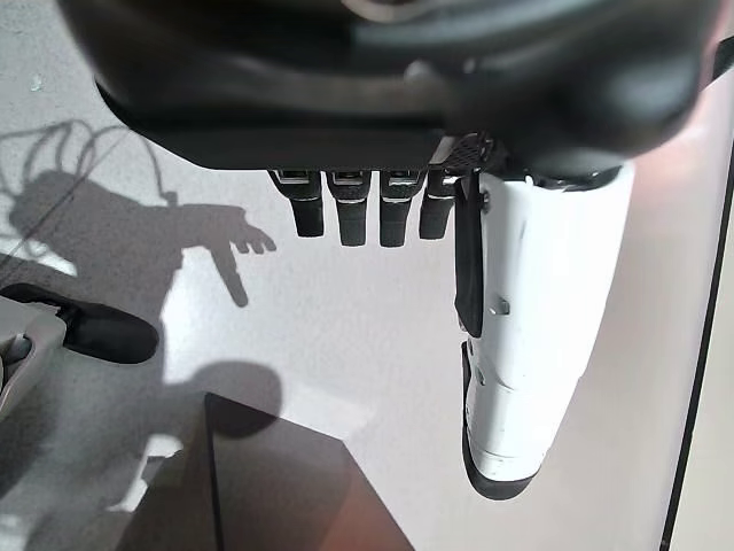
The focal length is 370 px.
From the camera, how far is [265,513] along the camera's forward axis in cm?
40.6

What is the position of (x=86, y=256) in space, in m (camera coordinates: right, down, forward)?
(-0.404, -0.024, 0.535)

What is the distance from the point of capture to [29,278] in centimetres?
50.5

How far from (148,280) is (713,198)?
7.641ft

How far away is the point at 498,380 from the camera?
0.092 metres

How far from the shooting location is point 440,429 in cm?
85.7

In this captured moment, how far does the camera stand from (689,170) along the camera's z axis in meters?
1.613

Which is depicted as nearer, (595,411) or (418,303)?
(418,303)

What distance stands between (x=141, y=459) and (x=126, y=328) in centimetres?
20.7

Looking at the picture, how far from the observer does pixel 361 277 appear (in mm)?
745

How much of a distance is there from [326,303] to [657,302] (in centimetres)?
136.1

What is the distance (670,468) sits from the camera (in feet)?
4.834

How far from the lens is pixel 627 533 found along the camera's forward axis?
1.299 meters

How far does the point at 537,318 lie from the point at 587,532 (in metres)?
1.490

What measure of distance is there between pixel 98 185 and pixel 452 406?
2.612 ft

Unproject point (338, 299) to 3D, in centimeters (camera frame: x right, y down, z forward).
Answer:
(-6.5, 5.1, 72.2)

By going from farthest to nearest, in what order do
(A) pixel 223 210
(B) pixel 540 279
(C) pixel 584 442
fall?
(C) pixel 584 442 > (A) pixel 223 210 > (B) pixel 540 279

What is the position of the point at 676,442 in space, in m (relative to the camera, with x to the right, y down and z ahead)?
(1.231, 0.683, 1.501)

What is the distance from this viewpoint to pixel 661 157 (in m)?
1.448

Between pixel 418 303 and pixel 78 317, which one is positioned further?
pixel 418 303

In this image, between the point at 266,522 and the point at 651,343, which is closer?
the point at 266,522

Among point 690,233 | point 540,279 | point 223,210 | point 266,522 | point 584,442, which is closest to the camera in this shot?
point 540,279

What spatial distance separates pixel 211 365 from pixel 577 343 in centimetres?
63.4
